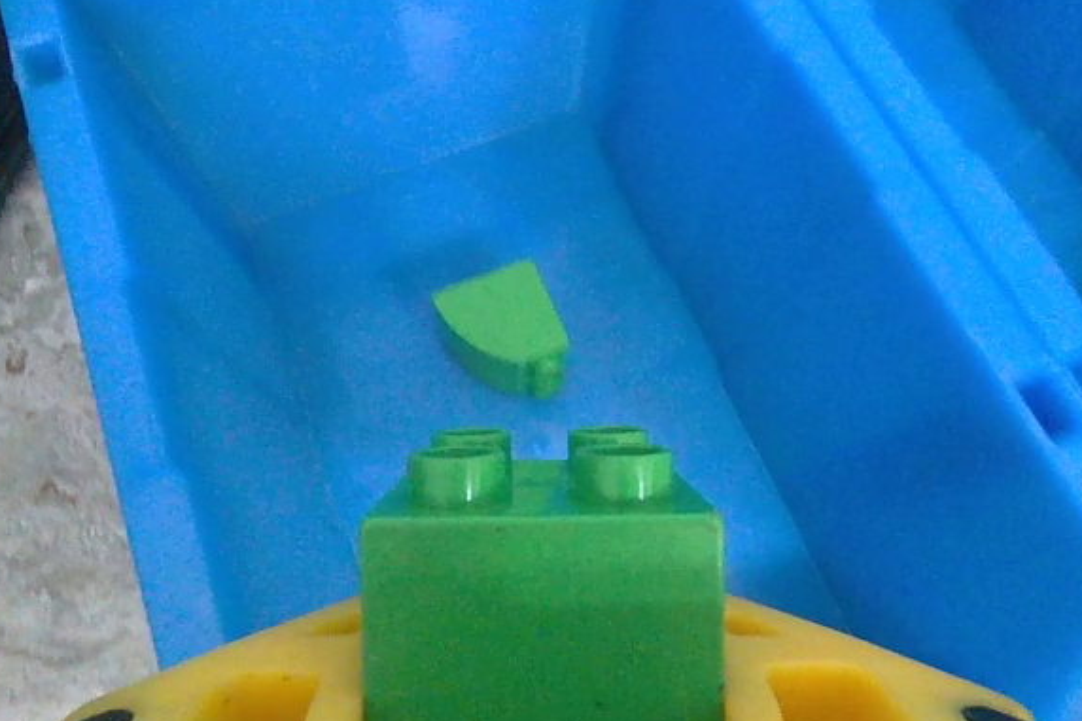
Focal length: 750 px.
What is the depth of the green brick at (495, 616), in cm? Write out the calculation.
True span ≈ 3.1 cm
Edge pixels: (362, 616), (723, 616)
Span in the image = 723 − 362 = 361 px
Depth = focal length × true span / span in the image = 750 × 3.1 / 361 = 6.4 cm
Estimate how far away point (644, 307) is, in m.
0.25
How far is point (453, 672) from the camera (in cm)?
6.4
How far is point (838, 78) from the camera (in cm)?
14.5
